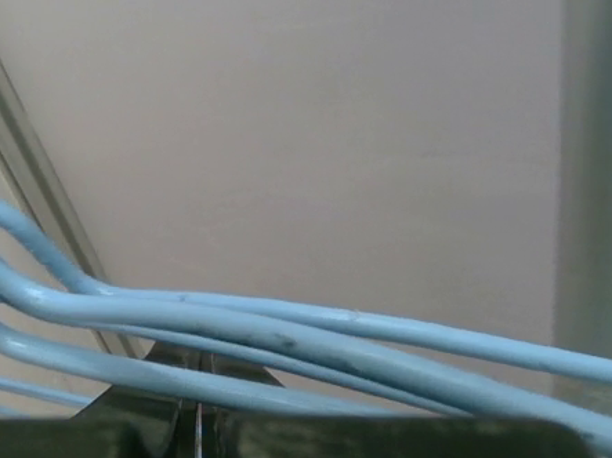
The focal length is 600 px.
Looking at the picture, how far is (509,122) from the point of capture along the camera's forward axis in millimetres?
242

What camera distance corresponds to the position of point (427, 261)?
12.26 inches

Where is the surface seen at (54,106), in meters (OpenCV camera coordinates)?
(-0.185, -0.091, 0.421)

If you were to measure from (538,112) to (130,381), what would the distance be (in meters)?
0.192

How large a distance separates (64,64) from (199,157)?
117 millimetres

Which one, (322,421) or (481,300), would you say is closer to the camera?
(322,421)

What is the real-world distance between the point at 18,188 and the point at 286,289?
0.256 meters

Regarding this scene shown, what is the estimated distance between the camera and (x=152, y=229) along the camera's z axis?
1.467 ft

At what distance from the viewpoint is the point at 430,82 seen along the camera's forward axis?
0.824ft

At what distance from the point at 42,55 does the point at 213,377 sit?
368 millimetres

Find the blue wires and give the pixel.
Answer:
[296,326]

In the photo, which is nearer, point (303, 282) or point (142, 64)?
point (142, 64)

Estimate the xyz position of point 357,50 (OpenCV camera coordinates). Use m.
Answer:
(0.021, -0.076, 0.263)

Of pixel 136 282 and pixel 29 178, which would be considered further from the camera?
pixel 136 282

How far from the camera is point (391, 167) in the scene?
0.949 feet

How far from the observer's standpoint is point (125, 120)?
1.264 feet

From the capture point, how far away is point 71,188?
0.481m

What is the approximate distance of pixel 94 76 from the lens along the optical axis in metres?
0.373
